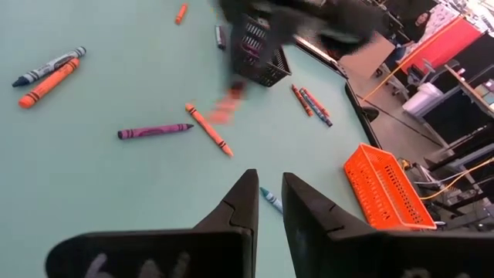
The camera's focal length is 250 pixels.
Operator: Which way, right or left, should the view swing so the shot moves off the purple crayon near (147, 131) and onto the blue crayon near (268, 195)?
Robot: Right
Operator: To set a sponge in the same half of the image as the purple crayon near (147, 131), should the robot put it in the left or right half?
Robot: Left
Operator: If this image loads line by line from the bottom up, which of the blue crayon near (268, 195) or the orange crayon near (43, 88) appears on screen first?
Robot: The blue crayon
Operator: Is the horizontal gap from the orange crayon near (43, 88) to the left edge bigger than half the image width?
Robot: No
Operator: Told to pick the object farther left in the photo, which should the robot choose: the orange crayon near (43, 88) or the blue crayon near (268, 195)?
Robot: The orange crayon
